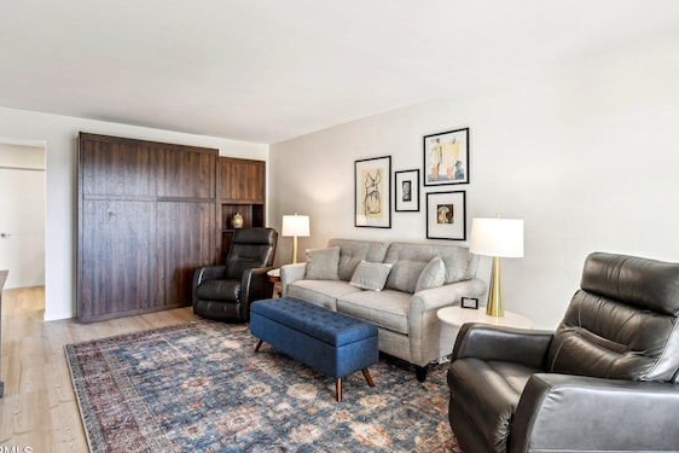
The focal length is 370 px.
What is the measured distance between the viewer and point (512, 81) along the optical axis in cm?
310

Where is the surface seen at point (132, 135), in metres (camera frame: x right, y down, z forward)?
(-2.68, -1.17, 4.69)

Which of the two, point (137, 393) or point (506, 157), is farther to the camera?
point (506, 157)

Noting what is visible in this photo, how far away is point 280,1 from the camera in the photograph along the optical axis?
1979 millimetres

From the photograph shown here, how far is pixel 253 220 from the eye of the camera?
595cm

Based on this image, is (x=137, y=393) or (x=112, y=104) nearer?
(x=137, y=393)

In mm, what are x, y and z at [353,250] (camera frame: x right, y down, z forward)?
(153, 268, 4160)

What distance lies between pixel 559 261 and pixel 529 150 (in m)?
0.91

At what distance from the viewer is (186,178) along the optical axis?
4.82 m

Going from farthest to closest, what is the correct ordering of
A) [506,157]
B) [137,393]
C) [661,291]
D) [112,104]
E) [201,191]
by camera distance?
[201,191], [112,104], [506,157], [137,393], [661,291]

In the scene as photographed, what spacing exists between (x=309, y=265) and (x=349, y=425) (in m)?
2.09

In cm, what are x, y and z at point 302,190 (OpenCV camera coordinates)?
(-54, -53, 534)

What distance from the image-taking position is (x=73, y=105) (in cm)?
383

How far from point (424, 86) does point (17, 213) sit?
253 inches

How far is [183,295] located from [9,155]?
3.70m

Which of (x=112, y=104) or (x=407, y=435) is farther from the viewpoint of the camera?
(x=112, y=104)

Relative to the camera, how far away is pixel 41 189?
5936mm

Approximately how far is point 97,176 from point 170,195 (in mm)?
823

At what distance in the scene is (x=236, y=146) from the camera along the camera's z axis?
5671mm

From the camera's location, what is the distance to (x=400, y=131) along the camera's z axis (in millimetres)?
4022

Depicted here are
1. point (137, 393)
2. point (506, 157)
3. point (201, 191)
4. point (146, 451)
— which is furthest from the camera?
point (201, 191)

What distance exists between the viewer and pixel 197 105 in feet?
12.7

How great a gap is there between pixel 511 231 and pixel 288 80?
2.17 meters
